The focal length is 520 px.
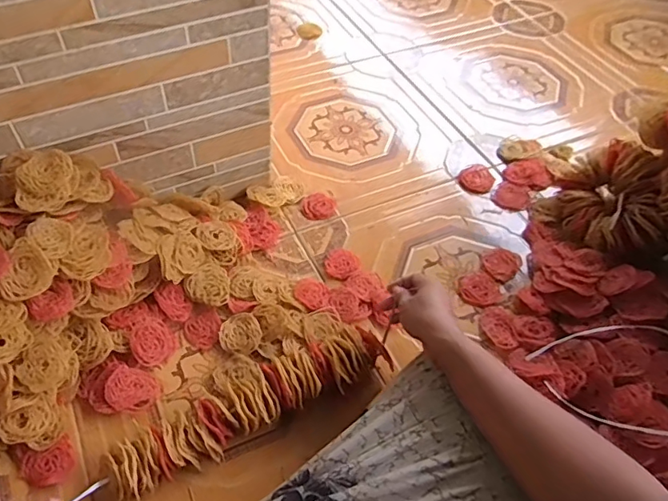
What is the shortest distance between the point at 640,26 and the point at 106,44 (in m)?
1.27

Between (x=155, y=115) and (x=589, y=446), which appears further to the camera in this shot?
(x=155, y=115)

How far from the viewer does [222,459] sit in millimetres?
602

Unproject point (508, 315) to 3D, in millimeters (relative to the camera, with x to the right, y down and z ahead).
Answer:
(249, 97, 778)

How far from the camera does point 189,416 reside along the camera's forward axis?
1.929 ft

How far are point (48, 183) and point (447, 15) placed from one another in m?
1.12

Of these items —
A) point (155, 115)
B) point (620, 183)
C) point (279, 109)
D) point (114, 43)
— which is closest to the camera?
point (114, 43)

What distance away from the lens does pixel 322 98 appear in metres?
1.11

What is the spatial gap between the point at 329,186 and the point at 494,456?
0.56m

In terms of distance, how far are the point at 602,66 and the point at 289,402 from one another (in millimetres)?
1070

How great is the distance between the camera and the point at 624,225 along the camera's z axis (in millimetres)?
820

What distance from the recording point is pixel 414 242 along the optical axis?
875 millimetres

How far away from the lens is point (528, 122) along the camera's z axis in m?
1.10

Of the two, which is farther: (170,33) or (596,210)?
(596,210)

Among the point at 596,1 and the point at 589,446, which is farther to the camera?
the point at 596,1

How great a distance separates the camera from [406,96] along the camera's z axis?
1135 mm

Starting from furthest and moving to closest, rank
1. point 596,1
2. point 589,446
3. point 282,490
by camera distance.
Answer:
1. point 596,1
2. point 282,490
3. point 589,446

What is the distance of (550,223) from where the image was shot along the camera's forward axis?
2.949ft

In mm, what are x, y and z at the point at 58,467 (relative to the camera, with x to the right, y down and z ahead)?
(-333, 263, 572)

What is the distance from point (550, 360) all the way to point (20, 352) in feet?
2.23

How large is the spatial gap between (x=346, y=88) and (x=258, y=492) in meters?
0.84

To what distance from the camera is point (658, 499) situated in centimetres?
42.0

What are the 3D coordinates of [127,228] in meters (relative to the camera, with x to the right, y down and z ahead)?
(-0.283, -0.030, 0.682)
